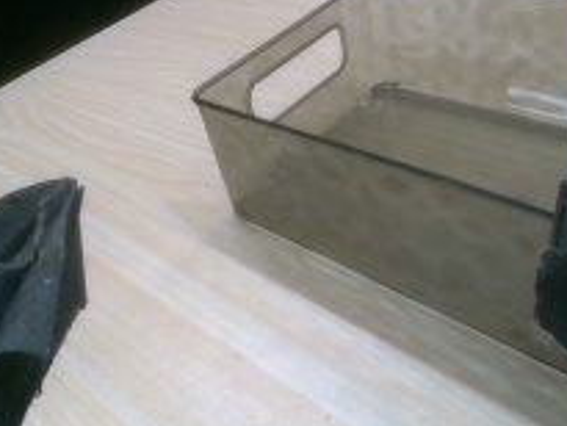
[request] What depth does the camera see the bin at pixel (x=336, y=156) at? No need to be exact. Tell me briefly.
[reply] Somewhere near 234 mm.
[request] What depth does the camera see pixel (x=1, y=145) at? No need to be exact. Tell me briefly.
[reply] Somewhere near 452 mm.
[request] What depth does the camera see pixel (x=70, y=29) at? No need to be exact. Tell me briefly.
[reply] Somewhere near 1339 mm.
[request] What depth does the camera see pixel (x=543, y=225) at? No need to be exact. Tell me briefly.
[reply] Somewhere near 187 mm.
